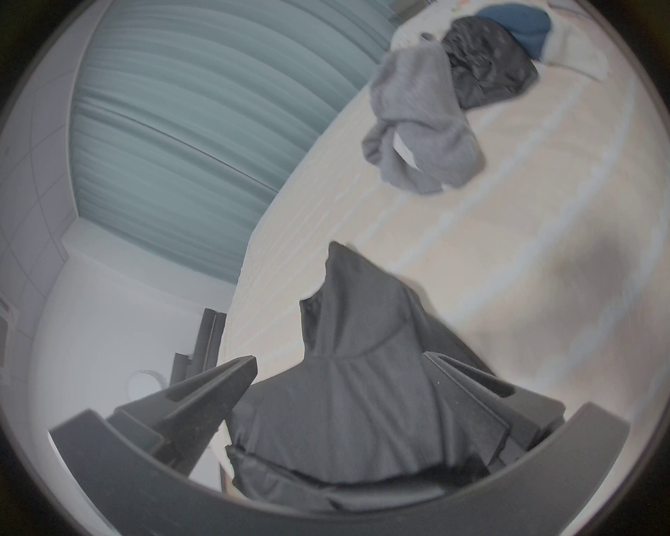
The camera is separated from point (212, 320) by 193 centimeters.
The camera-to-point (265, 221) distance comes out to 106 centimeters.
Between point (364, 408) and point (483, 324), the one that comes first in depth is point (483, 324).
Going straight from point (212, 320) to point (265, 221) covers 167 centimeters.
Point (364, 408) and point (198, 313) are 258 centimeters apart.
